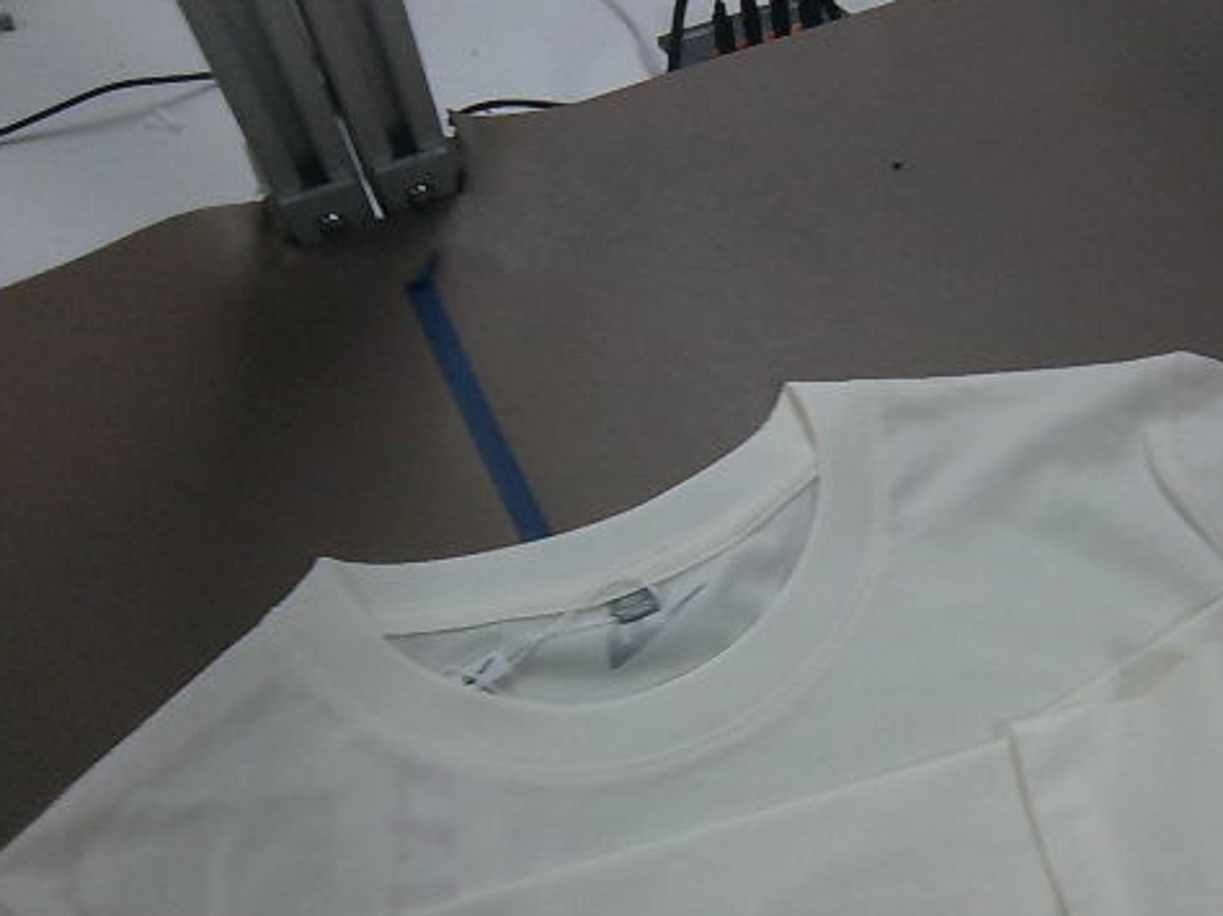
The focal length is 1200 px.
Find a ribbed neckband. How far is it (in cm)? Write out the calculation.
Location: (336, 620)
Edges: (359, 714), (879, 520)
Span in pixels = sqrt((879 - 359)^2 + (714 - 520)^2) = 555 px
Real span: about 17.6 cm
Distance = focal length * real span / span in pixels = 1200 * 17.6 / 555 = 38.1 cm
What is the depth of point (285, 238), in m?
0.435
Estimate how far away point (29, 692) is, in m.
0.365
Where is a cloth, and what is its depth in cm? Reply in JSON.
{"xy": [994, 847], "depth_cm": 35.8}
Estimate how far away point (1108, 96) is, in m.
0.487
